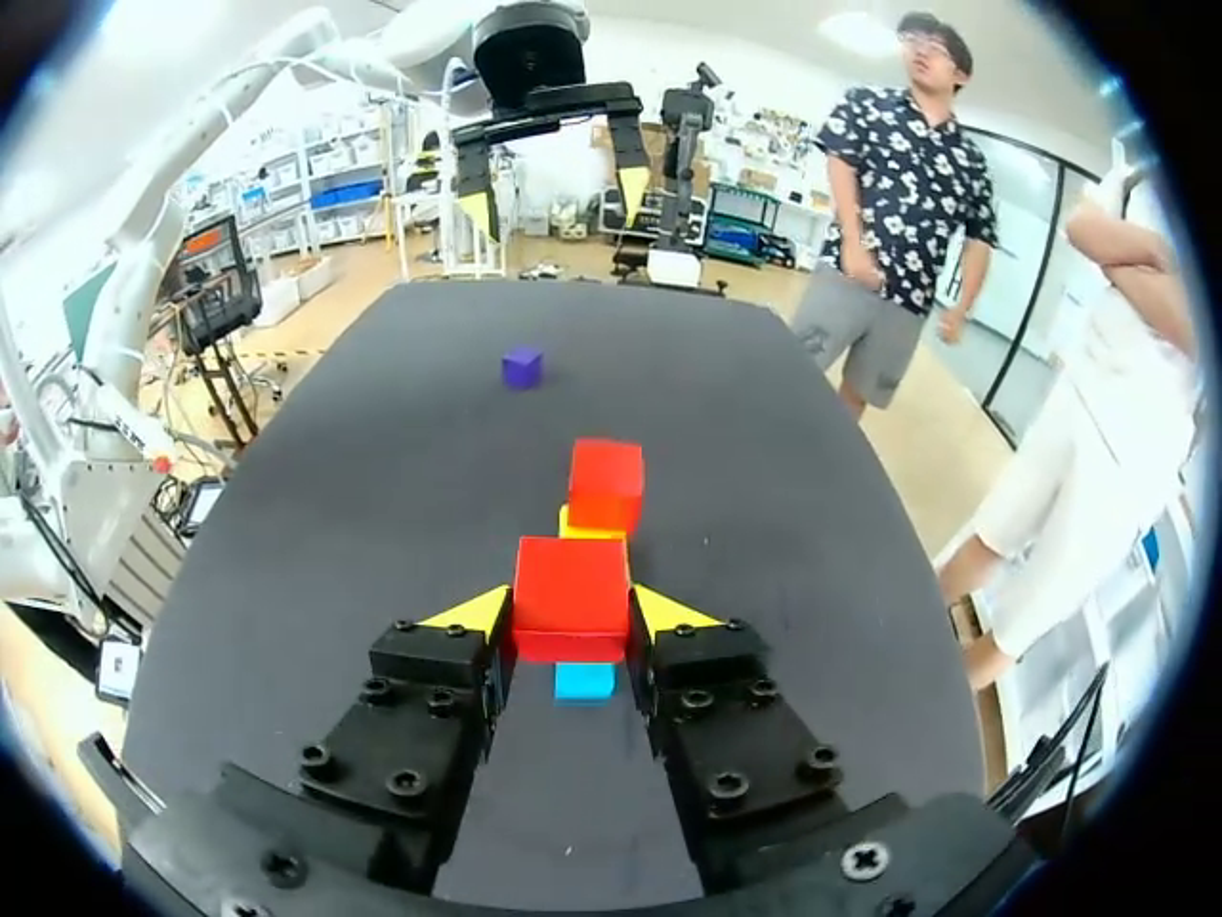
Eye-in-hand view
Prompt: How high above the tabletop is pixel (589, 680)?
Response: about 28 millimeters

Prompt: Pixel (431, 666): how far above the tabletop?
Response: about 162 millimeters

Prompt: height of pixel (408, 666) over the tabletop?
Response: about 162 millimeters

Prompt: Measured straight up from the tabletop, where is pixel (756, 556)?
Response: about 0 millimeters

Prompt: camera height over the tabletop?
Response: about 240 millimeters

